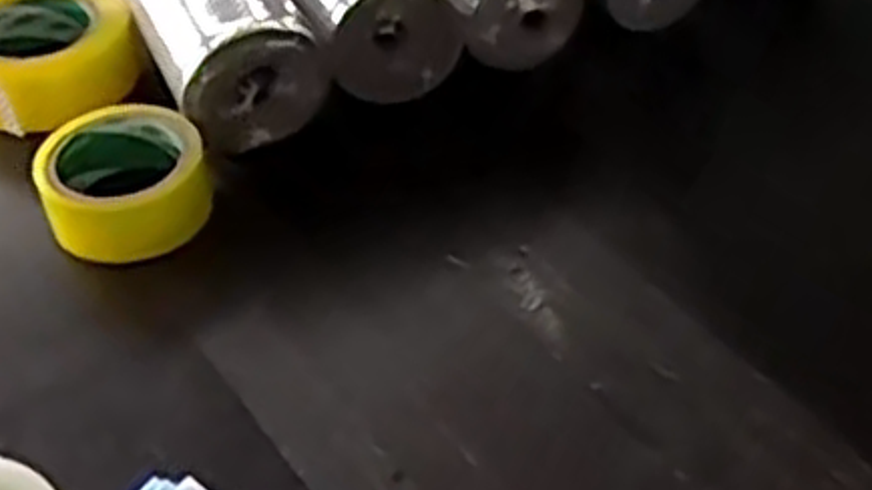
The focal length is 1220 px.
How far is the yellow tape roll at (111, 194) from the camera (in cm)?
76.3
